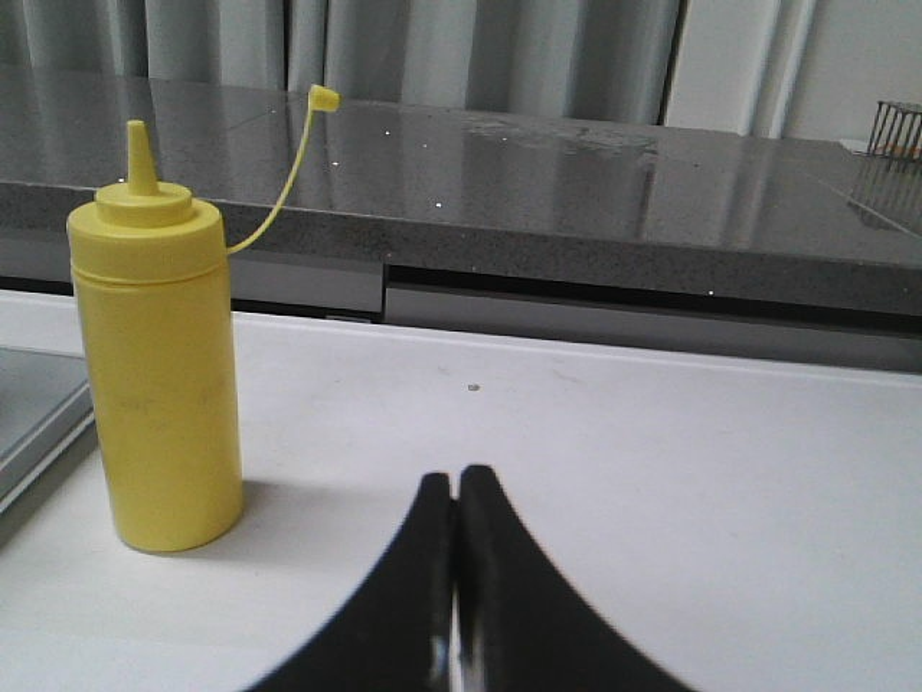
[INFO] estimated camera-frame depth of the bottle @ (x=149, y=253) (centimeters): 28
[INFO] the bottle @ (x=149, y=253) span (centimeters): 20
